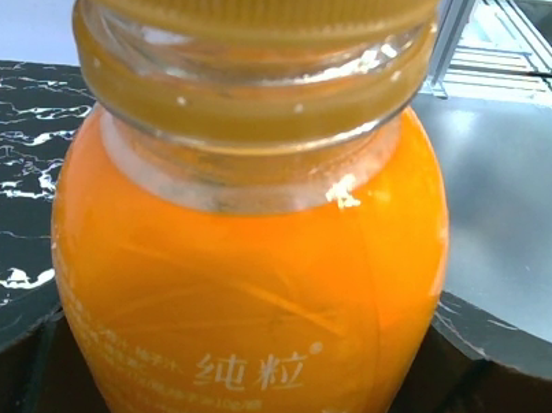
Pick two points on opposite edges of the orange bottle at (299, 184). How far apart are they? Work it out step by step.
True size ≈ 5.9 cm
Edge pixels: (59, 184), (441, 184)
Apparent size = 441 − 59 = 382 px
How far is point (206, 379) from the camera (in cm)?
7.7
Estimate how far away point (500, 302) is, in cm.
56.5
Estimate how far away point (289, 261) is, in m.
0.069
